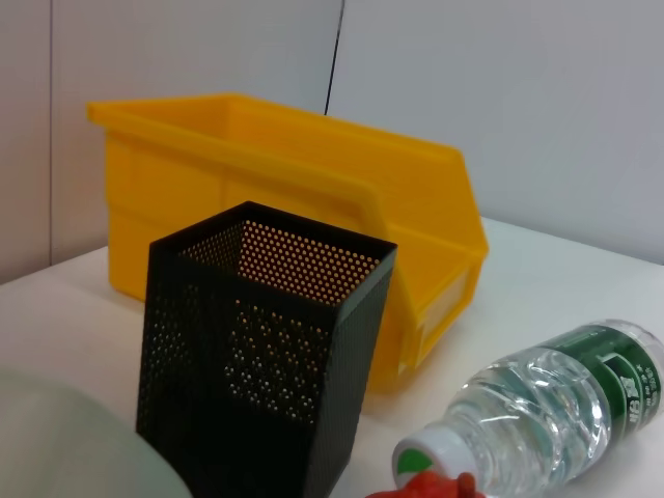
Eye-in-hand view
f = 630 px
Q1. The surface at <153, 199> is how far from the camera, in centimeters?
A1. About 36.6 centimeters.

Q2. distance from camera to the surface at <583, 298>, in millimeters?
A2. About 531 millimeters.

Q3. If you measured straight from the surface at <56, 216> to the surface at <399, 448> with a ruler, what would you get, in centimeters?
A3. About 30.4 centimeters.

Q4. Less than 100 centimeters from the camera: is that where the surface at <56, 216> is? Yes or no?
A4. Yes.

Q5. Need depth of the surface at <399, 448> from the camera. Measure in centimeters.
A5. About 25.2 centimeters.

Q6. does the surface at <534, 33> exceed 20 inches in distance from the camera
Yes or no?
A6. Yes.

